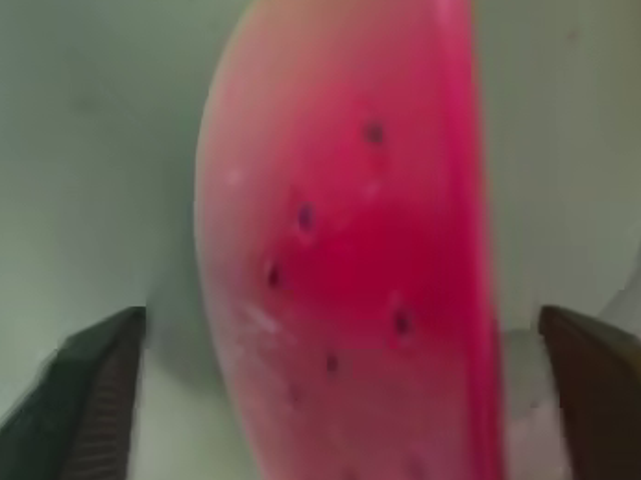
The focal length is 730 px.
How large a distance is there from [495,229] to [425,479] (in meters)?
0.066

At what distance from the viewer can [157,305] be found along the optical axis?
0.431 feet

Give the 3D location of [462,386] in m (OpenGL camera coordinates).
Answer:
(0.016, -0.017, -0.084)

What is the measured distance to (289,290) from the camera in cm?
10.2

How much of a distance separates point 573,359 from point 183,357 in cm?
6.9

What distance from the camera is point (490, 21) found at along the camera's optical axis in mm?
132

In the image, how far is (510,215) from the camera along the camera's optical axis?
0.469ft

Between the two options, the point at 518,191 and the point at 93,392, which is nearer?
the point at 93,392

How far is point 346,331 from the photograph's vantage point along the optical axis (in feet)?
0.311

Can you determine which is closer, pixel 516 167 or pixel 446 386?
pixel 446 386

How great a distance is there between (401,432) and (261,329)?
0.029 metres

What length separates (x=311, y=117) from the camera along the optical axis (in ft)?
0.311

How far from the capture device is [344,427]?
0.099 meters

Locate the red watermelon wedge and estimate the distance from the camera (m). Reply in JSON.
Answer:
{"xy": [350, 327], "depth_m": 0.094}

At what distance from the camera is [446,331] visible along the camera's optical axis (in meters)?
0.084

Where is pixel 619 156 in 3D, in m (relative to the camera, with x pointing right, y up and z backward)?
(0.058, 0.016, -0.145)
